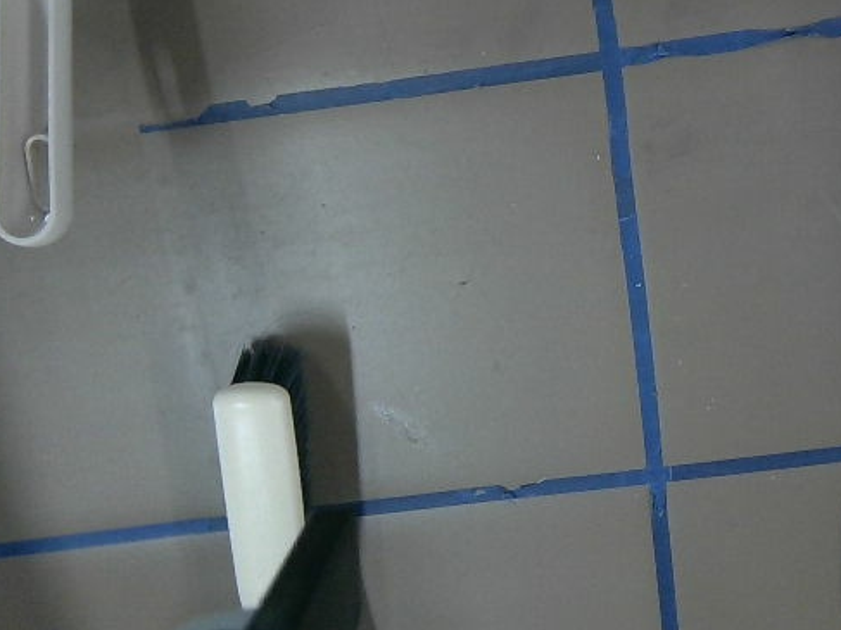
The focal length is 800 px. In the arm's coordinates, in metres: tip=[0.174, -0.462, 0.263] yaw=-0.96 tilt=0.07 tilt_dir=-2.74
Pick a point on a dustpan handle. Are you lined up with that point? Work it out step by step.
Dustpan handle: pixel (31, 59)
Going straight down, the gripper lands at: (566, 245)
Offset right in the picture ≈ -0.233 m
Offset up in the picture ≈ 0.101 m
Picture right, in the arm's axes = (cos(yaw), sin(yaw)) = (cos(-0.96), sin(-0.96)) = (0.574, -0.819)
Picture up, in the arm's axes = (-sin(yaw), cos(yaw)) = (0.819, 0.574)
Move = offset right × picture right + offset up × picture up = -0.233 × (0.574, -0.819) + 0.101 × (0.819, 0.574) = (-0.051, 0.249) m
Goal = tip + move = (0.174, -0.462) + (-0.051, 0.249) = (0.123, -0.213) m
Length of the move = √((-0.051)² + 0.249²) = 0.254 m
Lined up (within 0.02 m)? 0.254 ≥ 0.02, so no
